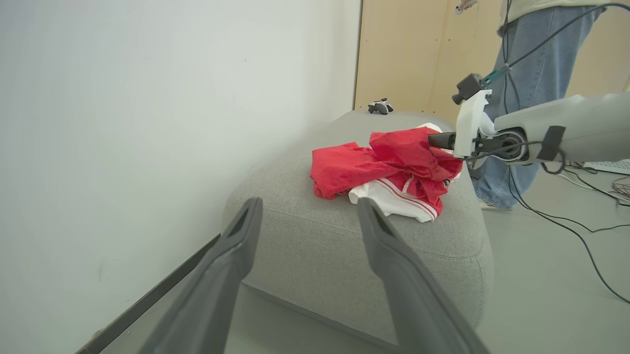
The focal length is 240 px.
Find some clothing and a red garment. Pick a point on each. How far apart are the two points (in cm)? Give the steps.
Clothing: at (541, 74), depth ≈ 80.2 cm
Red garment: at (401, 159), depth ≈ 43.8 cm
Gap across the image ≈ 73.0 cm
Depth gap = 80.2 - 43.8 = 36.4 cm
Total distance = √(gap across the image² + depth gap²) = √(73.0² + 36.4²) = 81.6 cm
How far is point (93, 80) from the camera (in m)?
0.473
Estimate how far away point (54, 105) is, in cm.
42.7
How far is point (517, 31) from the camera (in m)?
0.825
